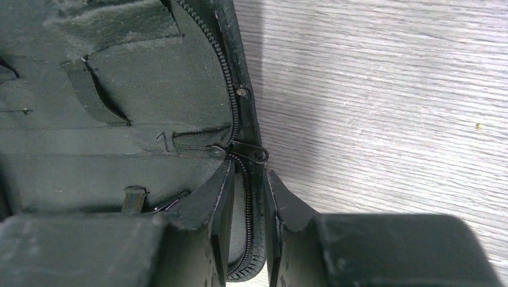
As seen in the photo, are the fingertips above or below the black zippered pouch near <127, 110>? below
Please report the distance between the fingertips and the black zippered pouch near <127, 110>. about 8.3 centimetres
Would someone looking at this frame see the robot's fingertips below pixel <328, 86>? yes
